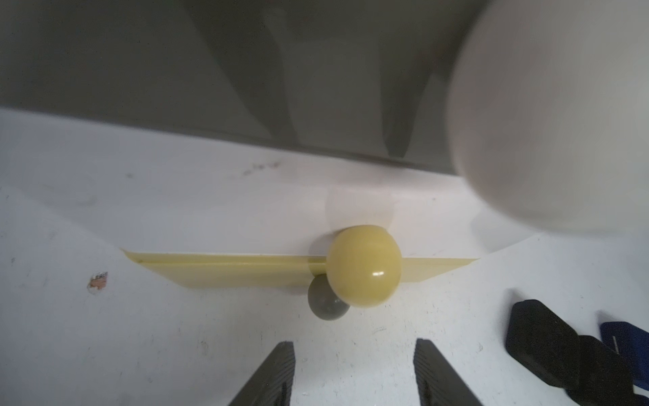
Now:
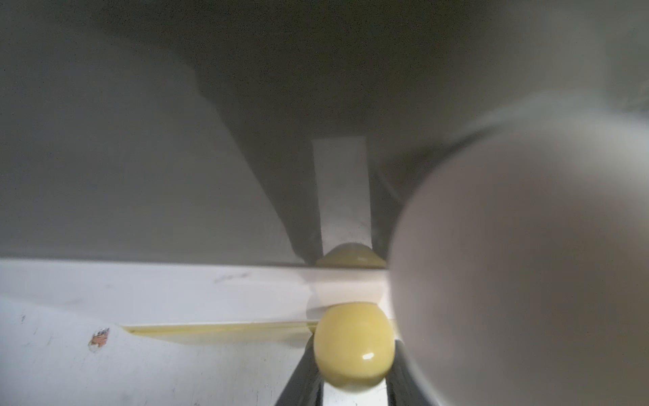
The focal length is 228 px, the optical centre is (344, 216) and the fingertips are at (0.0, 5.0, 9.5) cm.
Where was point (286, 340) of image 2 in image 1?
[286, 286]
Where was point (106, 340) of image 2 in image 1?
[105, 283]
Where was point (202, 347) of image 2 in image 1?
[204, 291]
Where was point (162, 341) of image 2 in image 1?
[166, 280]
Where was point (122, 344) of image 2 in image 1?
[123, 286]
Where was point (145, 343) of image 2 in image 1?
[146, 286]
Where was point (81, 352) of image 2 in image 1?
[81, 293]
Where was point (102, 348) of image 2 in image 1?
[102, 291]
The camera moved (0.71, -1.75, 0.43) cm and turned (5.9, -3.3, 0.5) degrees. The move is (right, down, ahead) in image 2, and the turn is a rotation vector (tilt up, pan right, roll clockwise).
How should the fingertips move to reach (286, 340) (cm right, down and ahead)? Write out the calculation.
In image 1: (286, 286)
Lens distortion: small, but non-square pixels can throw off triangulation
Depth: about 17.0 cm
Right of the camera: about -4.4 cm
Down from the camera: about 8.7 cm
Offset = (right, down, depth) - fingertips = (-4.4, 8.7, 17.0) - (0.0, 5.0, 9.5) = (-4.4, 3.7, 7.5) cm
If I closed now, would that point be between the fingertips? no
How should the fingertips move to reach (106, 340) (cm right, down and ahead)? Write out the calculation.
In image 1: (105, 283)
Lens distortion: small, but non-square pixels can throw off triangulation
Depth: about 15.1 cm
Right of the camera: about -15.9 cm
Down from the camera: about 7.7 cm
Offset = (right, down, depth) - fingertips = (-15.9, 7.7, 15.1) - (0.0, 5.0, 9.5) = (-15.9, 2.7, 5.6) cm
If I closed now, would that point be between the fingertips? no
